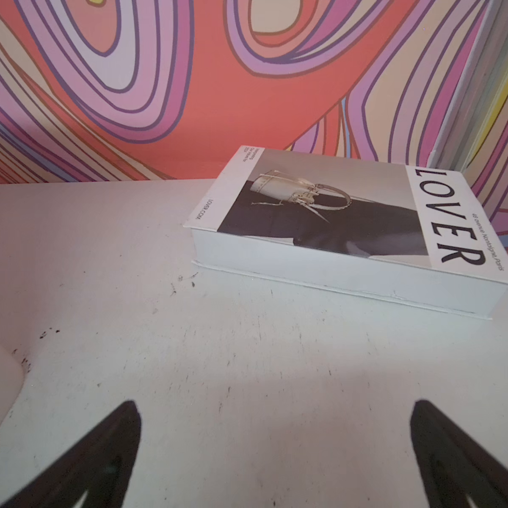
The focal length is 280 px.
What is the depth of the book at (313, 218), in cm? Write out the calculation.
True size ≈ 27.4 cm
Opposite edges: (202, 199), (505, 251)
Apparent size = √((505 - 202)² + (251 - 199)²) = 307 px
Distance = focal length × true size / apparent size = 280 × 27.4 / 307 = 25.0 cm
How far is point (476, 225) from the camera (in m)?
0.262
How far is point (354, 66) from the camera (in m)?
0.364
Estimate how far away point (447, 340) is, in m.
0.222
